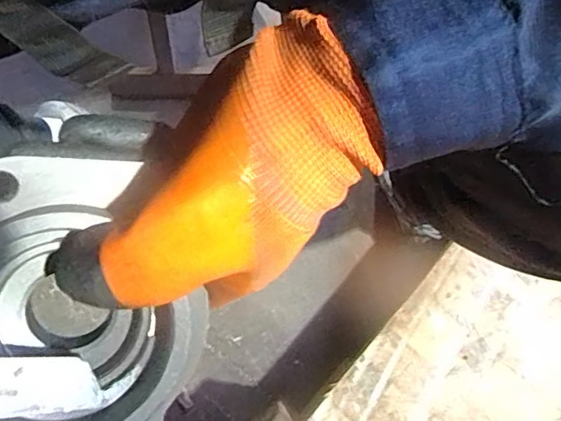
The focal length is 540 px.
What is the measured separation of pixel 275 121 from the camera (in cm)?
16.0

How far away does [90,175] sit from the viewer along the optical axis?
0.686 ft

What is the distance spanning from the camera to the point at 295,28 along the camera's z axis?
0.17 meters

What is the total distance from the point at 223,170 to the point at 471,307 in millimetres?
423

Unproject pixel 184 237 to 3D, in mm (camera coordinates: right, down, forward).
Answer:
(-28, 8, 162)

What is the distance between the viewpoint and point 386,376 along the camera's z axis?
0.51m

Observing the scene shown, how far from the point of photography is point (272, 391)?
61.4 centimetres

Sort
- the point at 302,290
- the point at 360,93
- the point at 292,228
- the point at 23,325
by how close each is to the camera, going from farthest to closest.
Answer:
the point at 302,290
the point at 23,325
the point at 292,228
the point at 360,93

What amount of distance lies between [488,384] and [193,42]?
0.52 meters

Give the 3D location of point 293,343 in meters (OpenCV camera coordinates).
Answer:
(0.015, 0.151, 0.623)

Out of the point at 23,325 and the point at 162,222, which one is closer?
the point at 162,222

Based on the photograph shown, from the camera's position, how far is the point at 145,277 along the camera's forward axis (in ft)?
0.55

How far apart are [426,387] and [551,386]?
0.385 feet

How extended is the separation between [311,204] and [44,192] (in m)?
0.10

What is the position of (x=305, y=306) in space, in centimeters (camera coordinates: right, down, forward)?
(3.0, 11.1, 63.1)

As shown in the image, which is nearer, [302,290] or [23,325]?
[23,325]

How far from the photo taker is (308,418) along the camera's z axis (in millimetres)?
515

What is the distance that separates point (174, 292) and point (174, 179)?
0.04 metres

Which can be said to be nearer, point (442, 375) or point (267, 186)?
point (267, 186)

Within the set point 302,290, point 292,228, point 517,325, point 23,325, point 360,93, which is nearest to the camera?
point 360,93

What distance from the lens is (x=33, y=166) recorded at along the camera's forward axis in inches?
7.94

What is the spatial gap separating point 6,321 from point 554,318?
472mm

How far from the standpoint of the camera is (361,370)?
51.3cm
